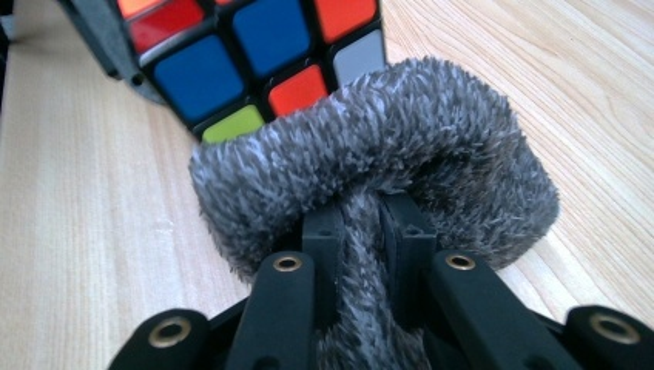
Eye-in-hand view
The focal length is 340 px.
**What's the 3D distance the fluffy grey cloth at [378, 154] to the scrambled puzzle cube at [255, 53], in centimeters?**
4.9 cm

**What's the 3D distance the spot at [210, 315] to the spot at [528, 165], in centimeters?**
13.3 cm

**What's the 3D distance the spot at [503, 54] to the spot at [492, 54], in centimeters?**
0.8 cm

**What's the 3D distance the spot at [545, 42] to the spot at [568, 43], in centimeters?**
1.6 cm

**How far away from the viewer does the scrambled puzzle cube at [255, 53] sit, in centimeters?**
9.8 cm

